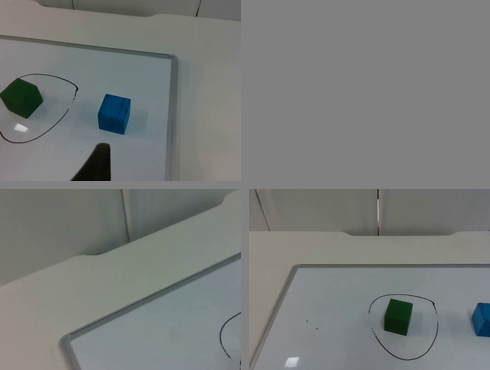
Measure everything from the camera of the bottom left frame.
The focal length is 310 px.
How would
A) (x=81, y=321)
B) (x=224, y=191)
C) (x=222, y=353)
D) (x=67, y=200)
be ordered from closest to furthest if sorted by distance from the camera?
(x=222, y=353) < (x=81, y=321) < (x=67, y=200) < (x=224, y=191)

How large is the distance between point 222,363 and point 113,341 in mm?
181

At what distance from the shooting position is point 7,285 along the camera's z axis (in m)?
0.676

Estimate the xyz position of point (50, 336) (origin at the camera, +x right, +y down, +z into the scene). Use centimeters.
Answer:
(-12.4, 10.0, 56.4)

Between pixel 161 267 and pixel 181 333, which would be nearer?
pixel 181 333

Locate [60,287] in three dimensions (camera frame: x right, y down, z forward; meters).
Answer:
(-0.121, 0.016, 0.650)

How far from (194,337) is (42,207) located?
1.201 ft

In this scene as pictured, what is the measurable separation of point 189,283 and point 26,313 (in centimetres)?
31.6

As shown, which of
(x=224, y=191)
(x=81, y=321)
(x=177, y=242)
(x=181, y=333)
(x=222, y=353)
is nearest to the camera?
(x=222, y=353)

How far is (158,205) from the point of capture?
0.739 metres

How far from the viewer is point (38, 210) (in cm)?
60.9

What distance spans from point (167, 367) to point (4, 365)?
0.268 metres

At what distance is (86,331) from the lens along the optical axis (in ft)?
1.834

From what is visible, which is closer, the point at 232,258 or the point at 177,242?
the point at 232,258

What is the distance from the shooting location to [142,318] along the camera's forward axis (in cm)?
56.1

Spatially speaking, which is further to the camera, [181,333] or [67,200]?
[67,200]

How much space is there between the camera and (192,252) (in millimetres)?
665

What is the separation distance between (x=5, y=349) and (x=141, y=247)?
1.125ft

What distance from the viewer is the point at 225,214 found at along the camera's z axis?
74.6 cm

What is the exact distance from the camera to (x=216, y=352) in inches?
19.27

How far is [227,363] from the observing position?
474 millimetres

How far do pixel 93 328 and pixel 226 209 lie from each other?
1.458ft

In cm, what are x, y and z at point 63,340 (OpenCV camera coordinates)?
(-10.0, 10.6, 55.3)
